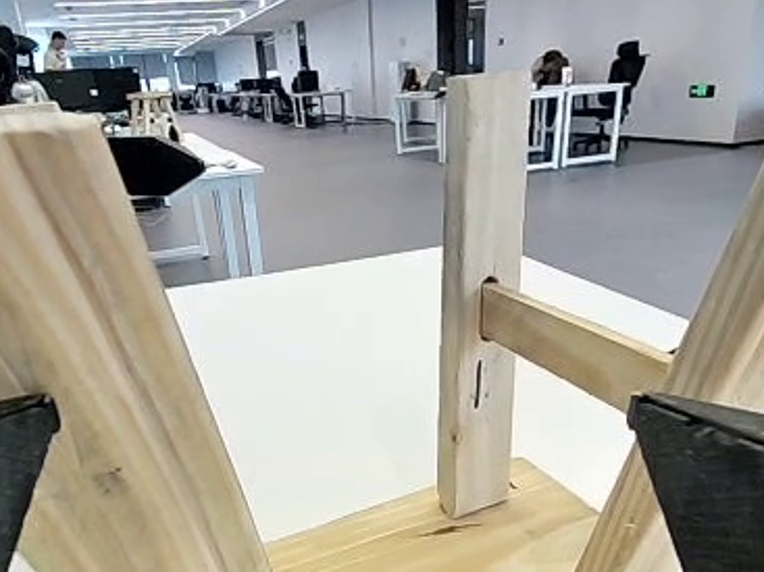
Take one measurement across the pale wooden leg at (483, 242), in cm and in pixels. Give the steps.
Real size ≈ 20.4 cm
Edge pixels: (475, 511), (489, 76)
Apparent size = √((489 - 475)² + (511 - 76)²) = 435 px
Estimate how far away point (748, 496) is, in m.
0.072
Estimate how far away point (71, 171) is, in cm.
9.6
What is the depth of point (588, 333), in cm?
21.4
